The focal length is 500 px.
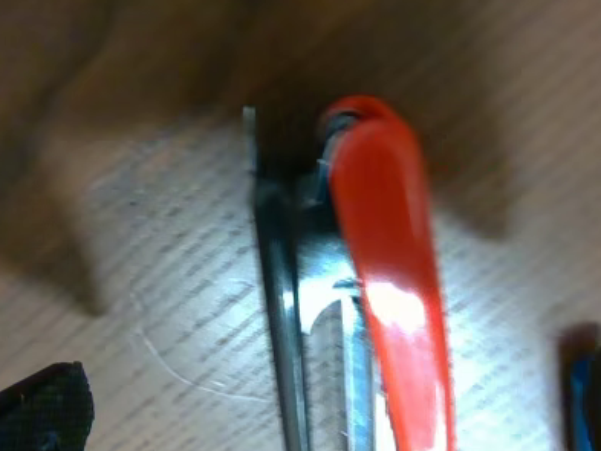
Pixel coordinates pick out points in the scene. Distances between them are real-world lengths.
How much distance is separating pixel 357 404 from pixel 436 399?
0.78 inches

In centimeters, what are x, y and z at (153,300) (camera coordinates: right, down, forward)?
(-3.3, 1.7, 11.3)

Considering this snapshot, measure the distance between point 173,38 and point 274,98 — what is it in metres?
0.02

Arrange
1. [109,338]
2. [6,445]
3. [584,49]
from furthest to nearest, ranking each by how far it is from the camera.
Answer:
[109,338] → [584,49] → [6,445]

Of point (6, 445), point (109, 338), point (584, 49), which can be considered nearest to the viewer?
point (6, 445)

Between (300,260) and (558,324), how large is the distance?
7.5 cm

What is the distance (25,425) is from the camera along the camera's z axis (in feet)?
0.25

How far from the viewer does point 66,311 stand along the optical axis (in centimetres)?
11.2

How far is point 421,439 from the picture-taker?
0.10 m

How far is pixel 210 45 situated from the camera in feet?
0.30

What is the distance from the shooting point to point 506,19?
0.09m

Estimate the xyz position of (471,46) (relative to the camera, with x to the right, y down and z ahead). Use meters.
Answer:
(0.033, -0.035, 0.095)

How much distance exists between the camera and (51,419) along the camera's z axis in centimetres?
8.4

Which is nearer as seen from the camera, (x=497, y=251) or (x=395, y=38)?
(x=395, y=38)

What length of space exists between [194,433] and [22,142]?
0.08 metres

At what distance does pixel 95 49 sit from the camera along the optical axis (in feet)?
0.30

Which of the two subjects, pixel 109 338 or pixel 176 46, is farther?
pixel 109 338

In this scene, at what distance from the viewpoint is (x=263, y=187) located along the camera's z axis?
96 millimetres

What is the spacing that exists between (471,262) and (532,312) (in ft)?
0.08

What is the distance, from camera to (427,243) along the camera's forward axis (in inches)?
3.42

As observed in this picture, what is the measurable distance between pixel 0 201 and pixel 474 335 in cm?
11.1

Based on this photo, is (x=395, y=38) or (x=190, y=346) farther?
(x=190, y=346)

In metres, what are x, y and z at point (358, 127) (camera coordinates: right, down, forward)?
(0.009, -0.016, 0.079)
